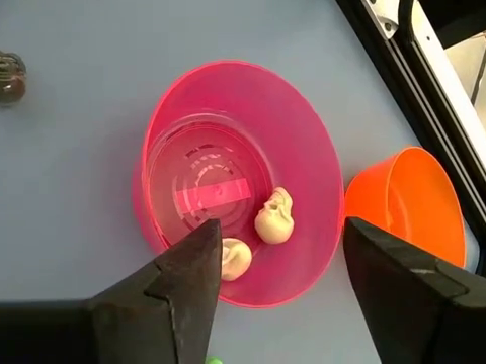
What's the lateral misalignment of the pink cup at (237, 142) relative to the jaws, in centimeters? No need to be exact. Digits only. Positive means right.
-2
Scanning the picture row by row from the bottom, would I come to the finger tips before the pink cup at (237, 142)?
yes
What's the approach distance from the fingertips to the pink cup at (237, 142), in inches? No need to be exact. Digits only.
4
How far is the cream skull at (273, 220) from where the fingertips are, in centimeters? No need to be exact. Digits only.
8
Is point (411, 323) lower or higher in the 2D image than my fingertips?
lower
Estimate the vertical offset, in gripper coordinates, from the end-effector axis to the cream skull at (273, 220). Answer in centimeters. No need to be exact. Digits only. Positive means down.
3
